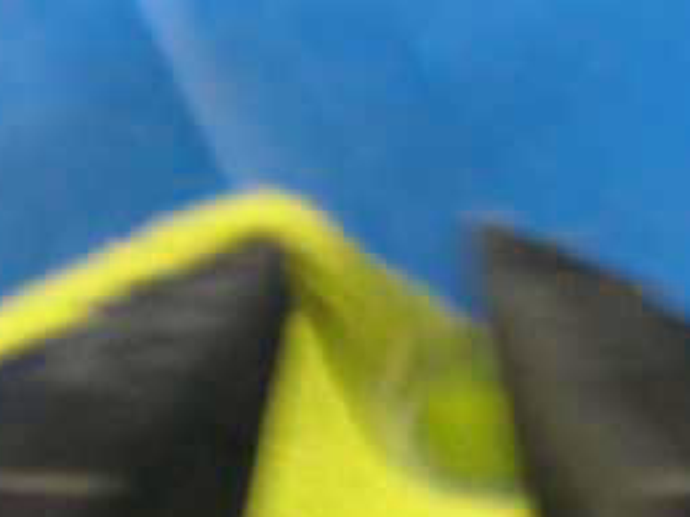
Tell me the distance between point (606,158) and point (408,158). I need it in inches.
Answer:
1.3 inches
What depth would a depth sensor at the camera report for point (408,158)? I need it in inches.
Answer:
11.2 inches
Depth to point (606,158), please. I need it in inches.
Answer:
11.1 inches
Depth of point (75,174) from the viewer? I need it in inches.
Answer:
11.3 inches
